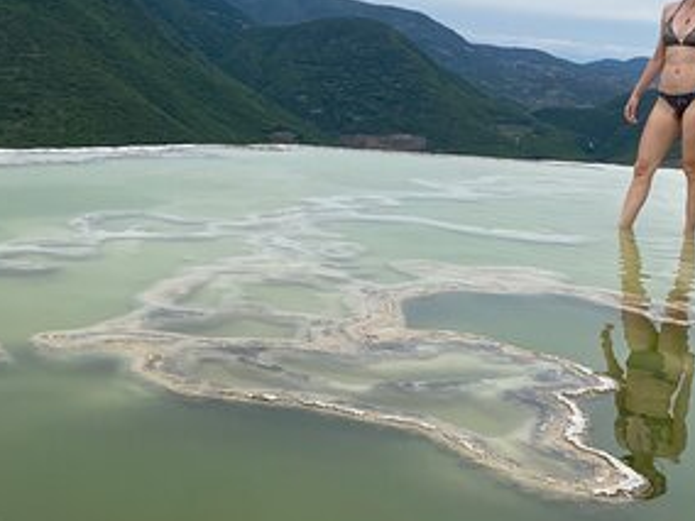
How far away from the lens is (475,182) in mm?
15250

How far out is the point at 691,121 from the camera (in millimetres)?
10445

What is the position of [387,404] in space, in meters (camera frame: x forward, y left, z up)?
(5.25, -0.21, -0.81)

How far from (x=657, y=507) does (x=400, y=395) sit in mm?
1612

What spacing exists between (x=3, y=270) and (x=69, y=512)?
13.8ft

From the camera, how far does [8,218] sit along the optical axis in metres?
9.49

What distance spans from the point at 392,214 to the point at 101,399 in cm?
706

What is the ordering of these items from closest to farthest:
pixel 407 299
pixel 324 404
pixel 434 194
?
1. pixel 324 404
2. pixel 407 299
3. pixel 434 194

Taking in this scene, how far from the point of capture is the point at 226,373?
216 inches

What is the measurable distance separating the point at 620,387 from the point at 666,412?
1.28 ft

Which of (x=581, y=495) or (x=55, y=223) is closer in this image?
(x=581, y=495)

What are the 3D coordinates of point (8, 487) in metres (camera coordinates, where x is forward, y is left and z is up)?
(3.92, 1.50, -1.00)

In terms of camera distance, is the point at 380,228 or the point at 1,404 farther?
the point at 380,228

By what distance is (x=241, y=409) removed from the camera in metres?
4.96

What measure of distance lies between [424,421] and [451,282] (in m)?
3.24

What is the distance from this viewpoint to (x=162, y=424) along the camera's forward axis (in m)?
4.69

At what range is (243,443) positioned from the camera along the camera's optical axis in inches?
179

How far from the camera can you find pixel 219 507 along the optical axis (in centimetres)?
390

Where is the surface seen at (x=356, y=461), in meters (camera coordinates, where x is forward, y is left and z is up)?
(4.49, -0.03, -0.96)

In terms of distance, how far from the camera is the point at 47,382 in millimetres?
5139

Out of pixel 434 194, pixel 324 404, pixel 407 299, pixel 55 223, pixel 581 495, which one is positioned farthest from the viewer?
pixel 434 194

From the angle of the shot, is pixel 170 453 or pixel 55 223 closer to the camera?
pixel 170 453

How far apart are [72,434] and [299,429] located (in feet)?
3.83
